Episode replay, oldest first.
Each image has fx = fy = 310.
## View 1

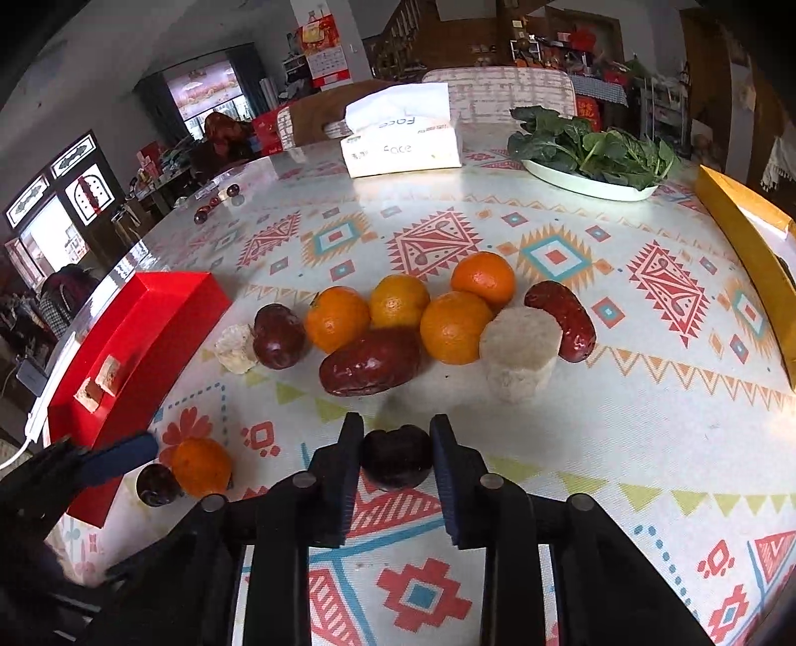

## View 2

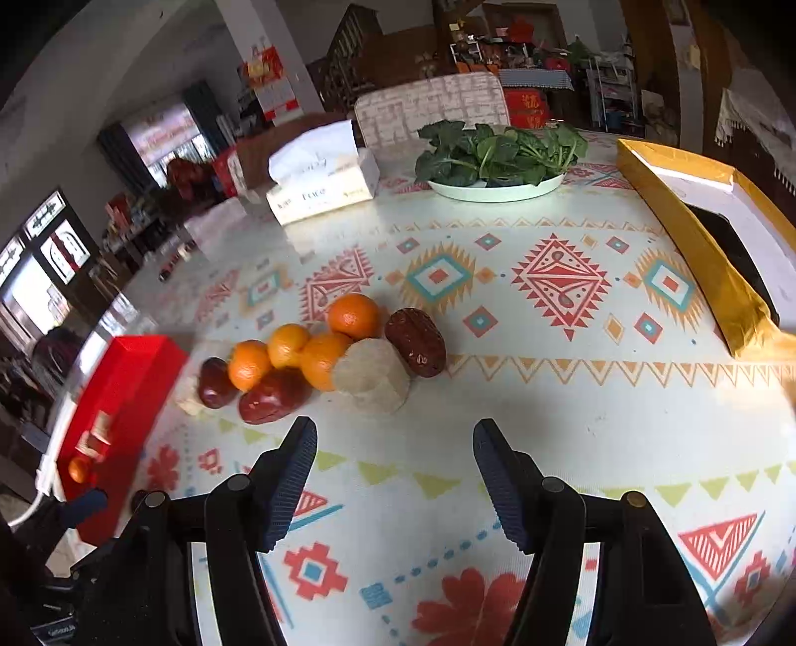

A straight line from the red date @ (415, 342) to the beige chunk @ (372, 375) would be 0.029m long.
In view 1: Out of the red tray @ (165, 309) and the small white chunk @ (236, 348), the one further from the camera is the red tray.
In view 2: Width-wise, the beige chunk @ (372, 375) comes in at 0.039m.
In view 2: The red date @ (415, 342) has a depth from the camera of 0.156m.
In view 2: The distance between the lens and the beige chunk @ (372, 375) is 0.143m.
